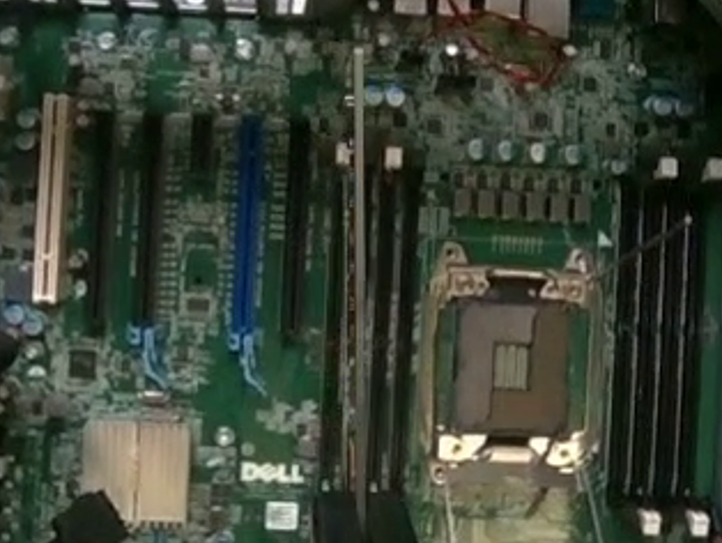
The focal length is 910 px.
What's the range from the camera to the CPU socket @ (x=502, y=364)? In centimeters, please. approximately 40.0 cm
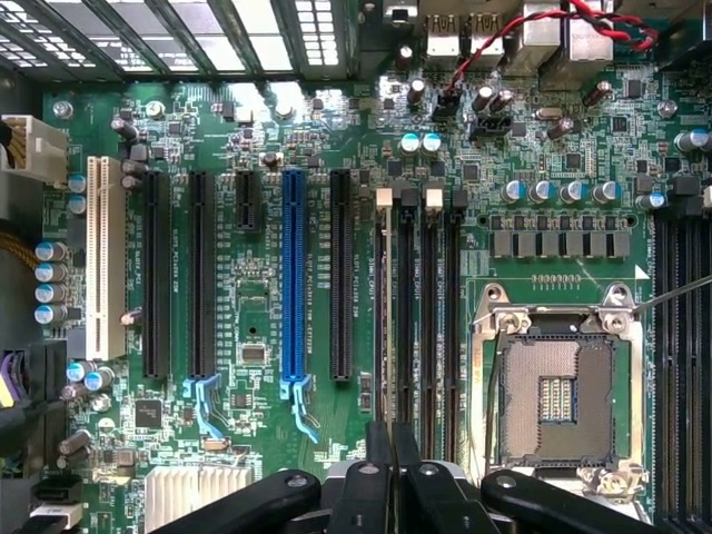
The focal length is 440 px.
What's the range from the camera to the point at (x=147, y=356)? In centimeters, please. approximately 18.9 cm
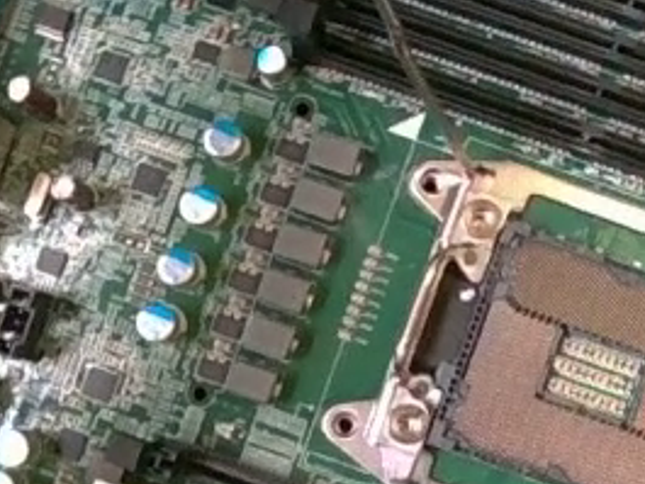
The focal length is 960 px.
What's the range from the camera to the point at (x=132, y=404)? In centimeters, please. approximately 21.1 cm
